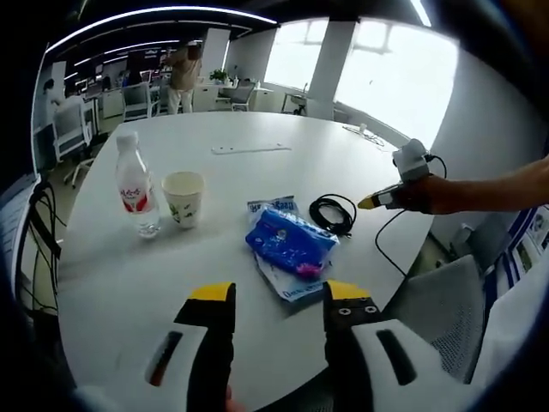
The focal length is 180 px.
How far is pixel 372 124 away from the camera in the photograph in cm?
228.4

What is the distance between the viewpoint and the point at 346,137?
44.65 inches

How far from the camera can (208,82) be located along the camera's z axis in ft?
9.36

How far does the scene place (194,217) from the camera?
280 mm

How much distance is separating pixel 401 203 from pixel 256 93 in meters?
3.45

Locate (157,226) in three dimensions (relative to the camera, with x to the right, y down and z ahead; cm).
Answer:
(-20.7, 3.6, 25.4)

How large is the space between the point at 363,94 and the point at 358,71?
1.463 ft

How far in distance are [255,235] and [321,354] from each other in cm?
20.7

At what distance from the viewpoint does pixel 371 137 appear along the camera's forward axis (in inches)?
59.29

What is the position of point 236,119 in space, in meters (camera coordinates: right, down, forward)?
(-0.235, -0.458, 0.880)

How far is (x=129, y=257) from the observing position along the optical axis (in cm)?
20.7

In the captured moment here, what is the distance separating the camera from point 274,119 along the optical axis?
3.407 ft

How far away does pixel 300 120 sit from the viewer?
1191 millimetres

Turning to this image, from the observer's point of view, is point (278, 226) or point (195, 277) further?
point (278, 226)

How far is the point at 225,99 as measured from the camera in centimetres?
268.7

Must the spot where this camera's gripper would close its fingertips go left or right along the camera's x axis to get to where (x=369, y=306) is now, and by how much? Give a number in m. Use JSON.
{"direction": "right", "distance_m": 0.046}

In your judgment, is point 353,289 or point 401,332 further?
point 353,289

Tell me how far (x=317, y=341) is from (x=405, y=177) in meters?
0.32

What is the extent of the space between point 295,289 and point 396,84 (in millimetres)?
2957

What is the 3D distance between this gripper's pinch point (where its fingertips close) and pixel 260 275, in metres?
0.14

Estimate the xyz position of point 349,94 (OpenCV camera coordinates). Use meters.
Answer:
(1.164, -1.833, 2.453)

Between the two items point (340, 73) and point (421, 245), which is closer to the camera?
point (421, 245)

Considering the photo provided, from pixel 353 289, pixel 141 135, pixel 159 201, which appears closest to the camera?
pixel 353 289

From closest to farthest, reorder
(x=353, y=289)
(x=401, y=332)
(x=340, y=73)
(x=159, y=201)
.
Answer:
1. (x=401, y=332)
2. (x=353, y=289)
3. (x=159, y=201)
4. (x=340, y=73)

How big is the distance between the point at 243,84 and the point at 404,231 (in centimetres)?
302.1

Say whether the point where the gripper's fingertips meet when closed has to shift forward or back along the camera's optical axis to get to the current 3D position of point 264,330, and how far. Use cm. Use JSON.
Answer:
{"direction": "forward", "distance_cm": 6.6}

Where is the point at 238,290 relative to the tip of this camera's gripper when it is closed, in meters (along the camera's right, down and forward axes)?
(-0.056, 0.069, 0.103)
